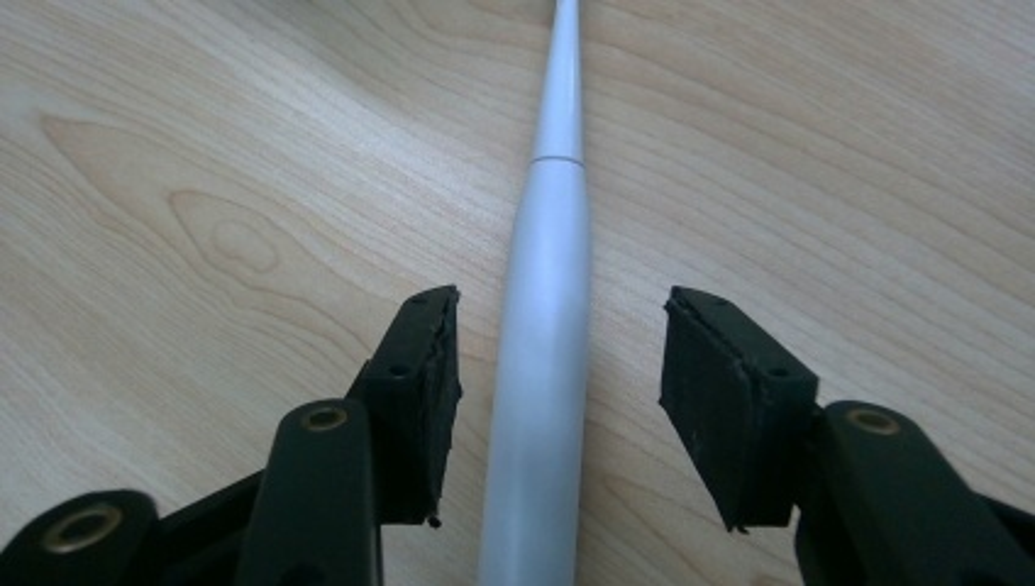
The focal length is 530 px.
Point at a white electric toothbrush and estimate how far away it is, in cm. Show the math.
Position in the image: (545, 303)
Endpoints: (507, 291), (590, 296)
Size in the image = sqrt((590 - 507)**2 + (296 - 291)**2) = 83 px
Physical size ~ 2.3 cm
Distance = focal length * physical size / size in the image = 530 * 2.3 / 83 = 14.7 cm
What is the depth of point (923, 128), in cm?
16.1
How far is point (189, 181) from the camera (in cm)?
17.4
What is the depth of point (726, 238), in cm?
16.0
